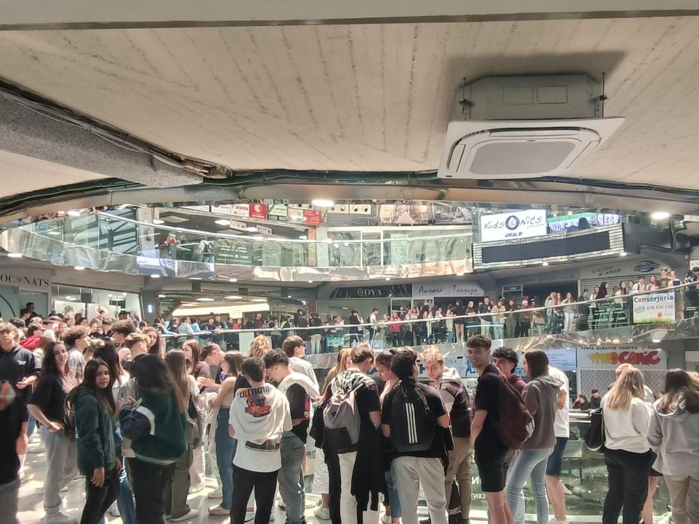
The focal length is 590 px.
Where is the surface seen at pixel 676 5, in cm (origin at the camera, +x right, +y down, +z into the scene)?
(118, -92, 213)

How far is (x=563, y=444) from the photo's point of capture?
540cm

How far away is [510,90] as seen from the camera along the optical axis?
3.15 metres

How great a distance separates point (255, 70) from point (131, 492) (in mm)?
3980

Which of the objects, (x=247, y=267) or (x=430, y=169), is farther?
(x=247, y=267)

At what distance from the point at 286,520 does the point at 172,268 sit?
1790 cm

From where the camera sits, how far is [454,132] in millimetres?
3305

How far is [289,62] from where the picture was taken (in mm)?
3016

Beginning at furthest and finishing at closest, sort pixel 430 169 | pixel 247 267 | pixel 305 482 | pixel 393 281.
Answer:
pixel 393 281
pixel 247 267
pixel 305 482
pixel 430 169

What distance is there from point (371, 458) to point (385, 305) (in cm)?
2486

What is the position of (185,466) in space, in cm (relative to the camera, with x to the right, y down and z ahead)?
(-155, 196, 561)

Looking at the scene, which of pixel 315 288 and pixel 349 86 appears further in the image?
pixel 315 288

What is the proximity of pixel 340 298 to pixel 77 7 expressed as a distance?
2720 centimetres

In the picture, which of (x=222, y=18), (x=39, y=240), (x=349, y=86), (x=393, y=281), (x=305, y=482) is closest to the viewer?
(x=222, y=18)

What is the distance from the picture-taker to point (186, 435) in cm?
528

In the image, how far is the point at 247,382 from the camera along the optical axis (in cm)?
464

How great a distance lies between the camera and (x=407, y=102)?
11.7 feet

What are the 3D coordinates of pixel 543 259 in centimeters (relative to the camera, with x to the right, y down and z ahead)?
(809, -9, 2418)

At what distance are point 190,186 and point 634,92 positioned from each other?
3.81 meters

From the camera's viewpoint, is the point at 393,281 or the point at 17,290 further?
the point at 393,281

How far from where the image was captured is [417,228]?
3244 cm

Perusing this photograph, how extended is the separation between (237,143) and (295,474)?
2723 mm

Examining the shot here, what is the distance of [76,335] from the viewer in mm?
6518
